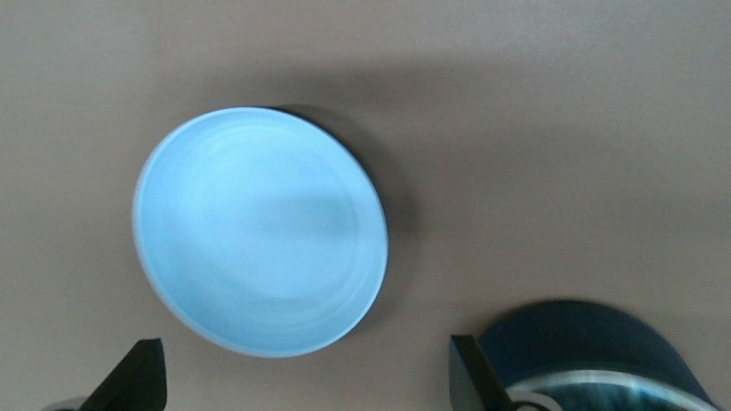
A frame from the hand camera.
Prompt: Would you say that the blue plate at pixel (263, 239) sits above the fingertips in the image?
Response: Yes.

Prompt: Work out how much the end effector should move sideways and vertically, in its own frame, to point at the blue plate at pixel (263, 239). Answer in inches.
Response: The sideways and vertical offset from the gripper's axis to the blue plate at pixel (263, 239) is 1.9 in left and 0.9 in down.

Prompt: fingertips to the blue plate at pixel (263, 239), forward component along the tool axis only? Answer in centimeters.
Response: The blue plate at pixel (263, 239) is 22.2 cm ahead.

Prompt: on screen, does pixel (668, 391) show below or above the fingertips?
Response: Pixel (668, 391) appears below the fingertips in the 2D image.

